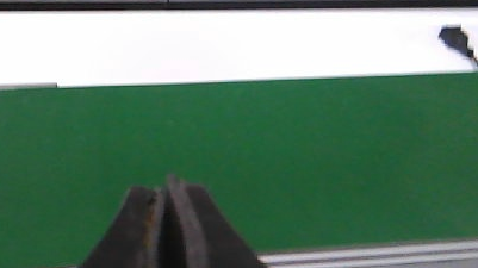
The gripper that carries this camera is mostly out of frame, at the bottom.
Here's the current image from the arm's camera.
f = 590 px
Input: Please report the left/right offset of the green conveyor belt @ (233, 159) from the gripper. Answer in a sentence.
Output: Laterally, the green conveyor belt @ (233, 159) lies away from the gripper tips by 5.2 cm right.
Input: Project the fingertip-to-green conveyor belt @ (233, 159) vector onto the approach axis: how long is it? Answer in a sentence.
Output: In the pointing direction, the distance still to close between the jaws and the green conveyor belt @ (233, 159) is 25.8 cm.
